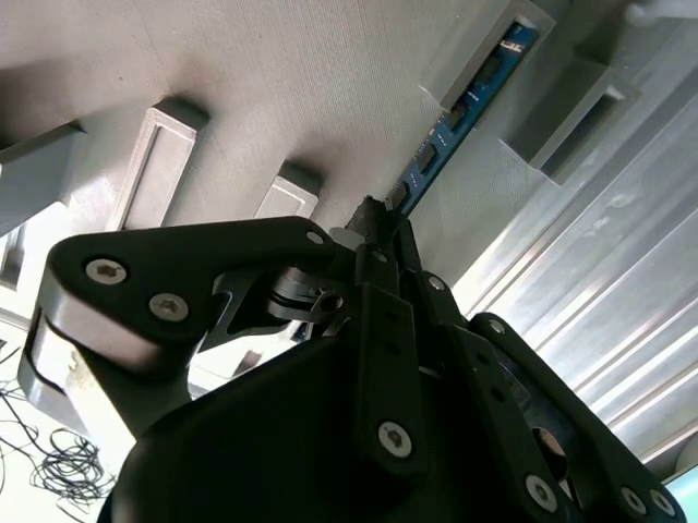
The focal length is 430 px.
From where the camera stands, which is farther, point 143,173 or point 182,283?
point 143,173

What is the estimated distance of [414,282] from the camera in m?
0.123

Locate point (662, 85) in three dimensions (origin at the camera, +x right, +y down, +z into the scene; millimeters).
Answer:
(112, -61, 152)

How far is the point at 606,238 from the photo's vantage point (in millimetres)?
184

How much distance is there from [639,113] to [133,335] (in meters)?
0.179

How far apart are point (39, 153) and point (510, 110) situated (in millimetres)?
159

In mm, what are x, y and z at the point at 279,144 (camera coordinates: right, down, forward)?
(-25, -42, 159)

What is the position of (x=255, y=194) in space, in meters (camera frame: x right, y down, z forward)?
(-0.036, -0.025, 0.169)

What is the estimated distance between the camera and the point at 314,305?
114 mm

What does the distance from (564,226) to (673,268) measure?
0.059 m

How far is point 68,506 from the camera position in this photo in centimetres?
157.7

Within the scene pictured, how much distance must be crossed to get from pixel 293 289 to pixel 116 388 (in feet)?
0.161

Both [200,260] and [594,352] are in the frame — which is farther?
[594,352]

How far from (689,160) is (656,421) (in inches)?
6.29

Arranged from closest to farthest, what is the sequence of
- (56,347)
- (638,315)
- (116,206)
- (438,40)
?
1. (56,347)
2. (438,40)
3. (116,206)
4. (638,315)

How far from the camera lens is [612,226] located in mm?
181

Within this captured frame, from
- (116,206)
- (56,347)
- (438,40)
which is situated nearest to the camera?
(56,347)

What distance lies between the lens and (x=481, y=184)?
0.167m

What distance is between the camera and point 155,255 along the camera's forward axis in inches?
3.40

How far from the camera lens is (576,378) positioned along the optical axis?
0.750ft

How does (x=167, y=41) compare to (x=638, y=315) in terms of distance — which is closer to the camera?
(x=167, y=41)

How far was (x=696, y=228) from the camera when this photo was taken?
7.16 inches

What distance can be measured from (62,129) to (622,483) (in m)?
0.192
